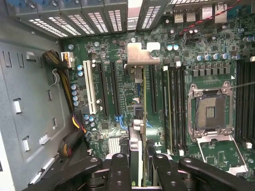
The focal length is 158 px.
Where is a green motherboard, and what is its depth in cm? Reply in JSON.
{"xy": [207, 52], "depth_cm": 25.0}
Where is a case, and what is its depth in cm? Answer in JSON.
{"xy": [36, 119], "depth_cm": 17.1}
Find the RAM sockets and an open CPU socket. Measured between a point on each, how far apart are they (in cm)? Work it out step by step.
RAM sockets: at (177, 107), depth ≈ 26.2 cm
Open CPU socket: at (209, 111), depth ≈ 26.4 cm
Gap across the image ≈ 5.6 cm
Depth gap = 26.4 - 26.2 = 0.2 cm
Total distance = √(gap across the image² + depth gap²) = √(5.6² + 0.2²) = 5.6 cm
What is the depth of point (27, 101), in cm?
15.8
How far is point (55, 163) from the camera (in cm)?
18.8
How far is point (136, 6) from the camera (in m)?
0.15
